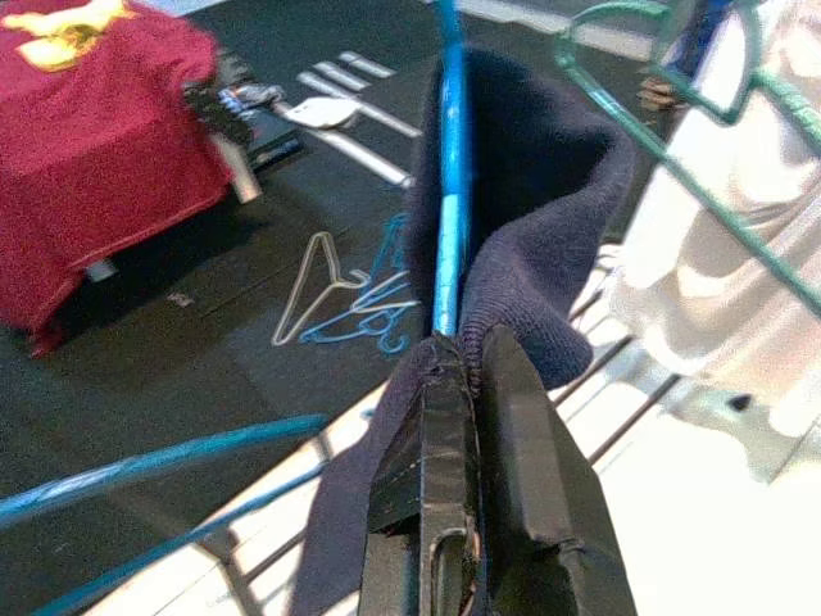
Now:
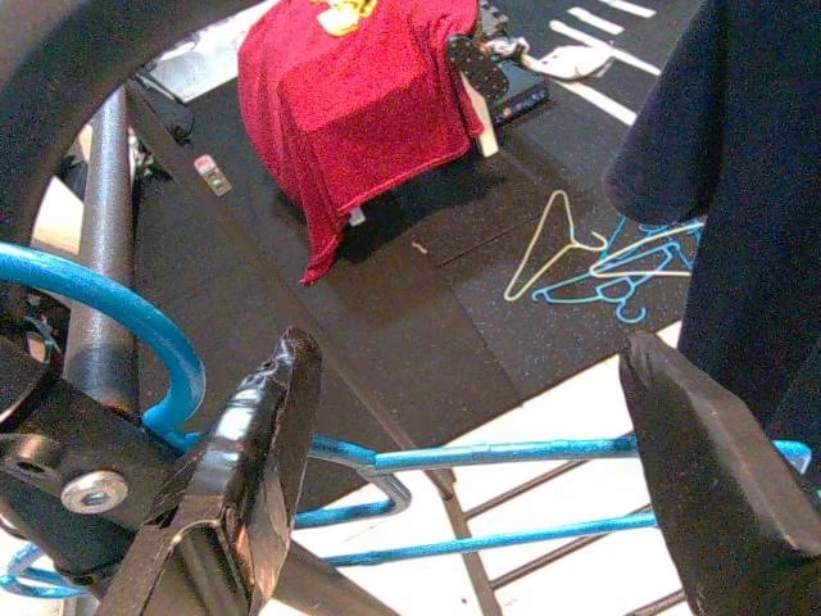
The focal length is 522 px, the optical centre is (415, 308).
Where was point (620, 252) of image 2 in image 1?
[378, 287]
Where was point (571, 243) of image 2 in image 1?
[333, 282]
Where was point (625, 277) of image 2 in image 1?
[384, 310]
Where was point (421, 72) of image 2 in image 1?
[156, 117]
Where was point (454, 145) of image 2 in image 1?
[206, 193]
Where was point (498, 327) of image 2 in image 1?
[269, 374]
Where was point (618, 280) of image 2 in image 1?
[379, 313]
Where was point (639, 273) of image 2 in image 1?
[396, 306]
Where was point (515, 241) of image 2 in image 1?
[279, 285]
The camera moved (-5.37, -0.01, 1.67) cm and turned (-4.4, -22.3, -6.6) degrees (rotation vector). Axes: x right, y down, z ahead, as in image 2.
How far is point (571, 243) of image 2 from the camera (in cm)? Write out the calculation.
Match in image 1: (333, 282)
Lens distortion: small
Corrected for the turn = (333, 282) rotated by (4.4, 22.3, 6.6) degrees = (545, 243)
Shift in x = 545 − 571 = -26 px
Pixels from centre = 545 − 415 = 130 px
Depth = (focal length × move right − pixels from centre × move ahead) ÷ shift = (522 × (-5.37) − 130 × 1.67) ÷ (-26) = (-2803.14 − 217.1) ÷ (-26) = -3020.24 ÷ (-26) = 116.2 cm
